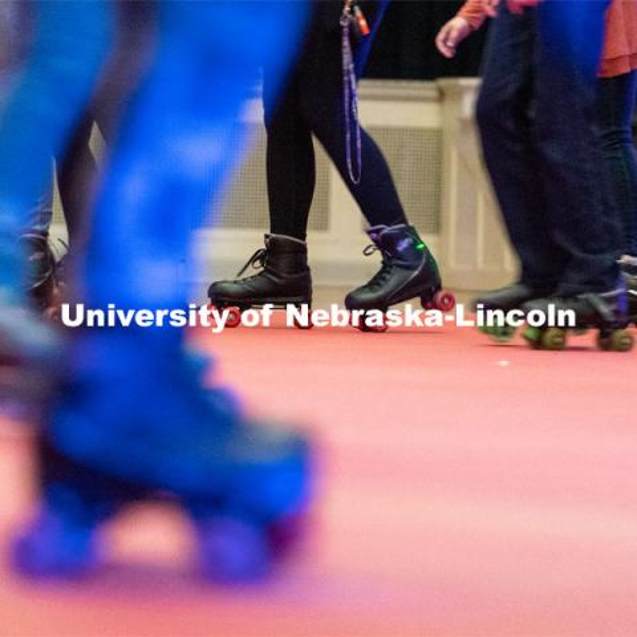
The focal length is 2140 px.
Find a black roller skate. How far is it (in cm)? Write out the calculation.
Position in the image: (161, 465)
Opposite edges: (39, 443), (307, 491)
Size in pixels = sqrt((307 - 39)^2 + (491 - 443)^2) = 272 px
Real size ≈ 28.7 cm
Distance from the camera = focal length * real size / size in pixels = 2140 * 28.7 / 272 = 225.8 cm
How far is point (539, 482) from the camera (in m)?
2.524
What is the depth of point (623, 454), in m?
2.657
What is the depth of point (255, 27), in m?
2.265
